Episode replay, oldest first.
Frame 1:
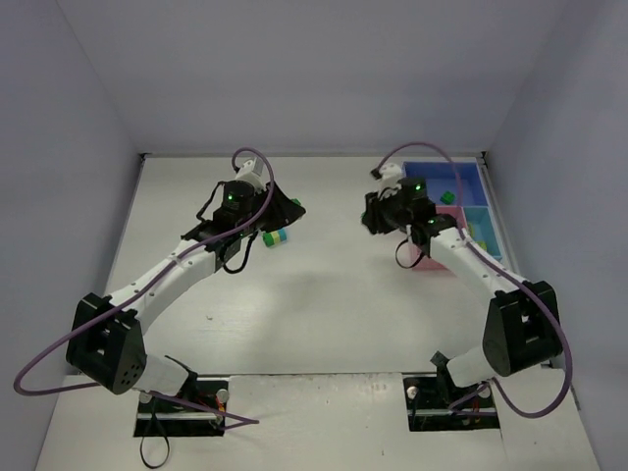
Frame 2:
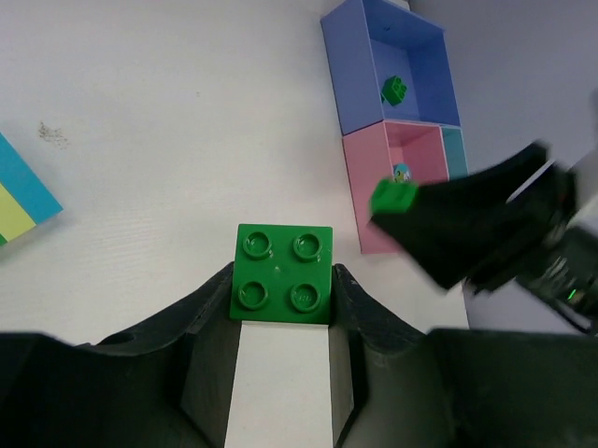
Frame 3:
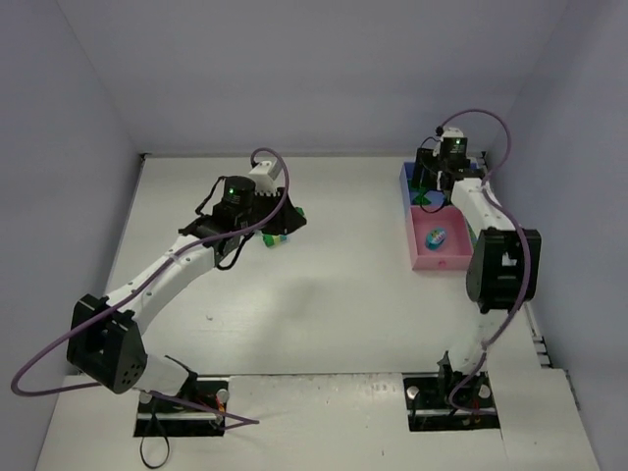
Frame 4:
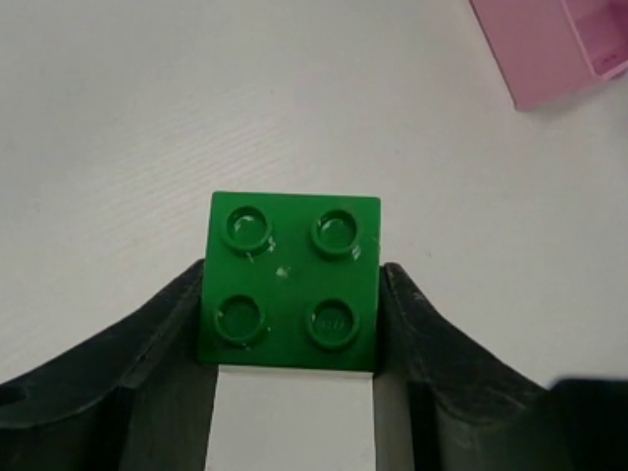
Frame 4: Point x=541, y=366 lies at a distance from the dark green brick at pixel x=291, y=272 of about 38cm.
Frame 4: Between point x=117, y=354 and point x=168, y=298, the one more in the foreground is point x=117, y=354.
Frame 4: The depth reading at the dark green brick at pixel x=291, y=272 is 11cm.
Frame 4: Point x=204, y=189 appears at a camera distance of 35cm.
